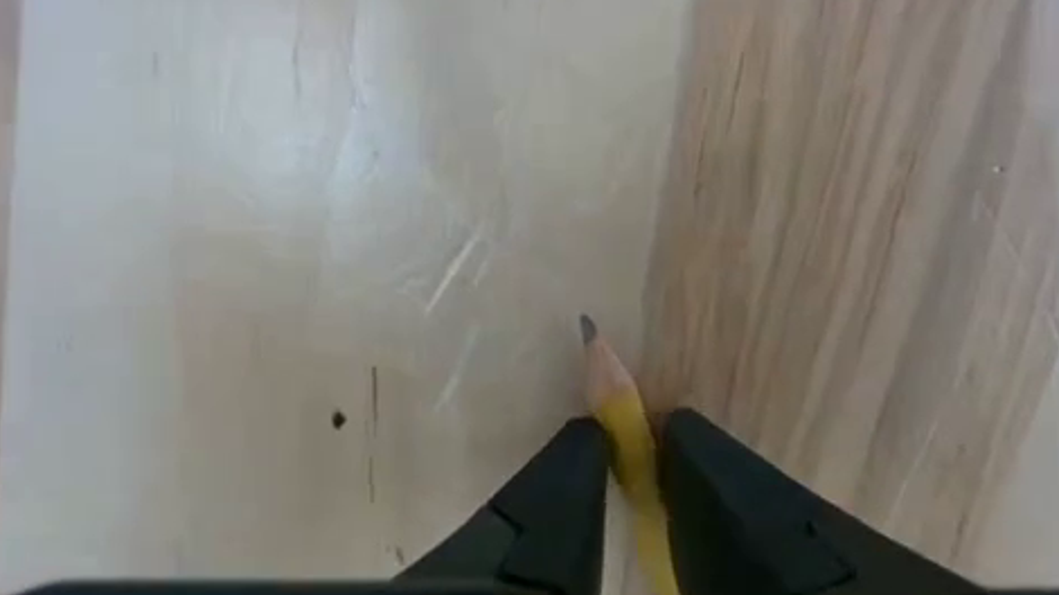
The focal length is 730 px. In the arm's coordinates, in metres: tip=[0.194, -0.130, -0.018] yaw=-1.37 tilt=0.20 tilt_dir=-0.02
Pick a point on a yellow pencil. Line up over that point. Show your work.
Yellow pencil: at (611, 395)
Spot straight below the gripper: (638, 447)
Offset right in the picture ~ -0.004 m
Offset up in the picture ~ 0.010 m
Picture right, in the arm's axes = (cos(yaw), sin(yaw)) = (cos(-1.37), sin(-1.37)) = (0.199, -0.980)
Picture up, in the arm's axes = (-sin(yaw), cos(yaw)) = (0.980, 0.199)
Move = offset right * picture right + offset up * picture up = -0.004 * (0.199, -0.980) + 0.010 * (0.980, 0.199) = (0.009, 0.006) m
Target = tip + move = (0.194, -0.130) + (0.009, 0.006) = (0.203, -0.124) m
Length of the move = sqrt(0.009**2 + 0.006**2) = 0.011 m
Lined up already (within 0.02 m)? 0.011 < 0.02, so yes
